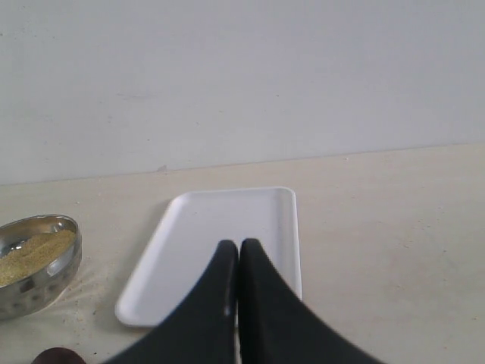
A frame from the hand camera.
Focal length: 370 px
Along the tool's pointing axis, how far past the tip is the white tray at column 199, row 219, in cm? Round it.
About 39 centimeters.
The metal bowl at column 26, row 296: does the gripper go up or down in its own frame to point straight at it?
Down.
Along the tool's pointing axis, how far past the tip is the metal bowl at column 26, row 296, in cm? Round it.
About 21 centimeters.
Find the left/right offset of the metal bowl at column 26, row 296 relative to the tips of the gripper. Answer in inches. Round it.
8 inches left.
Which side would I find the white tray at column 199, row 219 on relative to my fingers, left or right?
Left.
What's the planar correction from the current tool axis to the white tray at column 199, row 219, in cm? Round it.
6 centimeters left, then 19 centimeters down.
